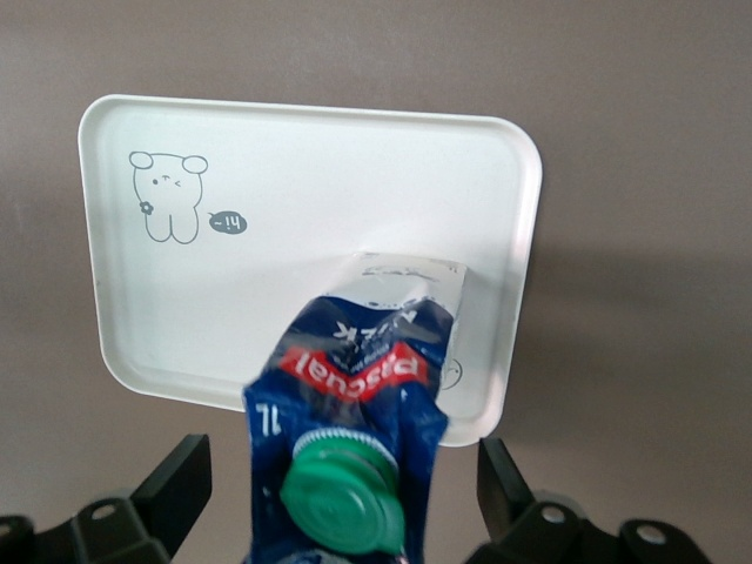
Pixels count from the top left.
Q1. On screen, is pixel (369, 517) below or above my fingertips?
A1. below

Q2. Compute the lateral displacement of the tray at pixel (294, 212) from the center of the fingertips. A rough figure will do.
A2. 4 cm to the left

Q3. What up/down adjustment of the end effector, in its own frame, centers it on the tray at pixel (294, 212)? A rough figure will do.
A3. 9 cm up

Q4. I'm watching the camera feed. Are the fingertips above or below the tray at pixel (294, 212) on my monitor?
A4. below

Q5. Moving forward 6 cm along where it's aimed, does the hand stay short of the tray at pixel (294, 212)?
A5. yes

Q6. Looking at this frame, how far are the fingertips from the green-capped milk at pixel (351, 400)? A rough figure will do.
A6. 4 cm

